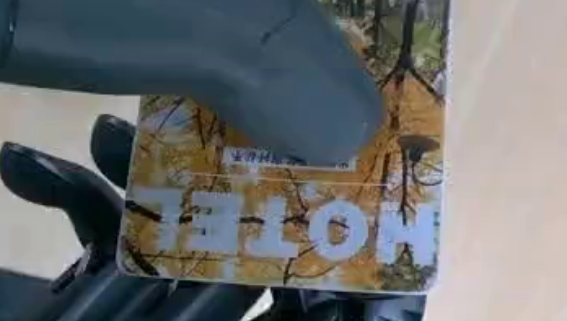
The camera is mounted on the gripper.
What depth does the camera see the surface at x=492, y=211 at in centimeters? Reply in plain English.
The depth is 26.8 cm.
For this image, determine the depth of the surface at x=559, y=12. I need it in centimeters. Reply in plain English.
It's about 24.8 cm away.
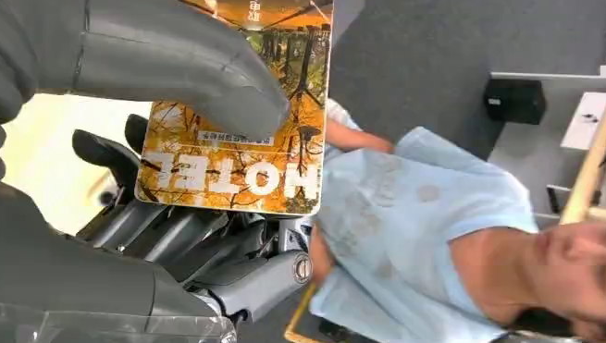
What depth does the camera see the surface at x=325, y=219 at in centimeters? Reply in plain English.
The depth is 82.0 cm.
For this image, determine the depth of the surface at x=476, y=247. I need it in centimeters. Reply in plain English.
It's about 67.7 cm away.
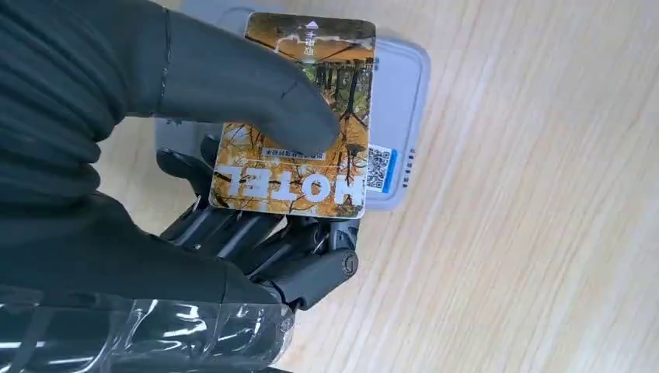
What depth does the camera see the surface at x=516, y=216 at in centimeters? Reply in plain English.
The depth is 22.5 cm.
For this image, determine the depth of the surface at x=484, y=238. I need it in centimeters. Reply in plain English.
It's about 22.4 cm away.
